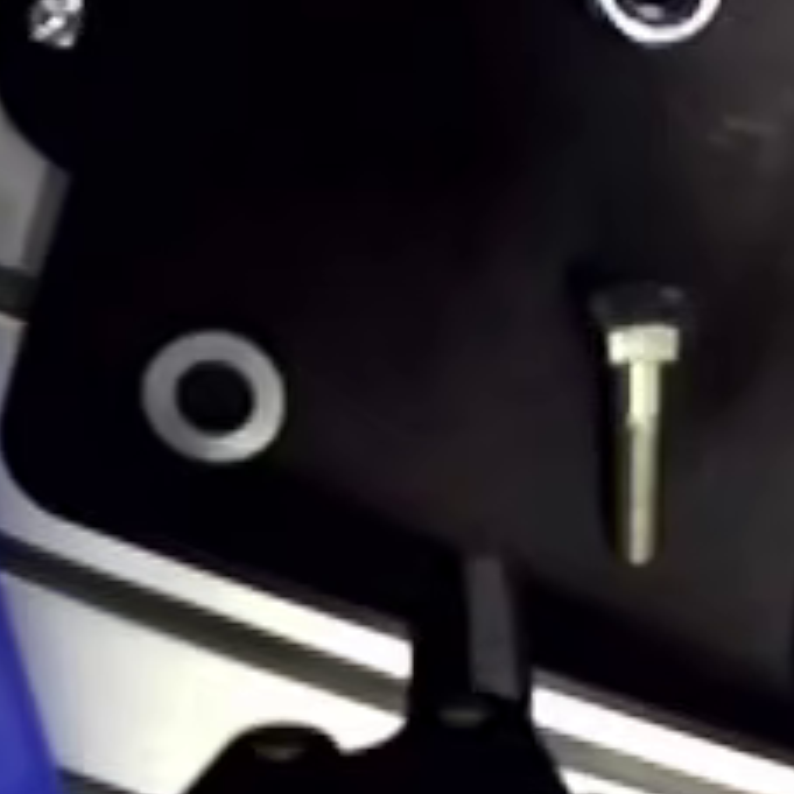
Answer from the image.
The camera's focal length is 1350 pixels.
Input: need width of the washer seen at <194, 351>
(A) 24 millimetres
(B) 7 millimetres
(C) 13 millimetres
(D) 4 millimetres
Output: A
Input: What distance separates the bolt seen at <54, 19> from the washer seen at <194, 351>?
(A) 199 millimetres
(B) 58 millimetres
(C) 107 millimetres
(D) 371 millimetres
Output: B
